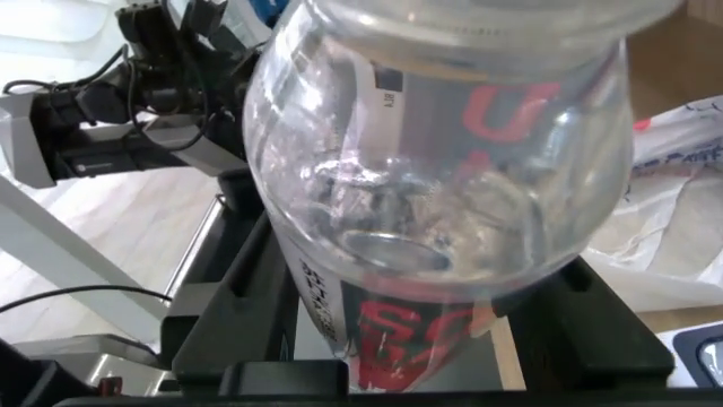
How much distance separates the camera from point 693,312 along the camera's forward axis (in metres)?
0.308

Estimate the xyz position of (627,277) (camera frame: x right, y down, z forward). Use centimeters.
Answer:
(22.6, 6.5, 30.9)

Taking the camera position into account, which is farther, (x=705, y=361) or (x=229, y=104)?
(x=229, y=104)

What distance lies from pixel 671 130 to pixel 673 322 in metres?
0.223

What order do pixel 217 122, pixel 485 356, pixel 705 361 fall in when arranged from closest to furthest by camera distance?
pixel 705 361 < pixel 485 356 < pixel 217 122

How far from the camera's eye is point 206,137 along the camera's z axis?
0.469 m

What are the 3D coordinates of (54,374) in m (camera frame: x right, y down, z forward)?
(-0.264, 0.150, 0.312)

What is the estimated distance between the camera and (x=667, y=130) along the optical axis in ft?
1.356

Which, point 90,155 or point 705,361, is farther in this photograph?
point 90,155

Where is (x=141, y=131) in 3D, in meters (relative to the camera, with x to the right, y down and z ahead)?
(-0.284, -0.089, 0.473)

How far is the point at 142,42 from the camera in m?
0.418

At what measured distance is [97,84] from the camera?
0.452 meters

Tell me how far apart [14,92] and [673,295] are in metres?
0.777

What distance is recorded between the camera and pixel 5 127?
1.541ft

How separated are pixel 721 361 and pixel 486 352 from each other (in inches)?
7.22

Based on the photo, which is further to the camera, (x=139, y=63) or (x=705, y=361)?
(x=139, y=63)

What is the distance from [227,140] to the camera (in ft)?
1.582

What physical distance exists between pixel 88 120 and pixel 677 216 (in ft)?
2.385

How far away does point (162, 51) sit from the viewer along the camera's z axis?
16.82 inches

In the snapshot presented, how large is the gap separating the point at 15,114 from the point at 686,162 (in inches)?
32.19

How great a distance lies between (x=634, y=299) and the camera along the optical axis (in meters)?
0.312

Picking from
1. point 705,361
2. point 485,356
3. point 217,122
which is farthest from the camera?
point 217,122

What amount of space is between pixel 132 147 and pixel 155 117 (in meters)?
0.056
